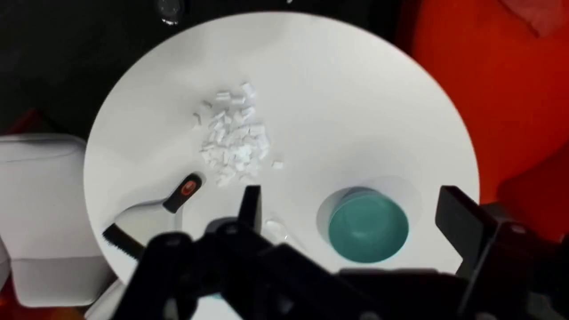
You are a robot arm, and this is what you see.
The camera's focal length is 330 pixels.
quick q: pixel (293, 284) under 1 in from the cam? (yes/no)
no

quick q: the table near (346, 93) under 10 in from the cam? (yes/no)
no

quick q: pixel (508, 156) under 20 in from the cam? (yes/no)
no

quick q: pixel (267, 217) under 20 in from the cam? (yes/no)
no

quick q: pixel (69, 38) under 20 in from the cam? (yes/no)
no

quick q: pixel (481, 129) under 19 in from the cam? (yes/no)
no

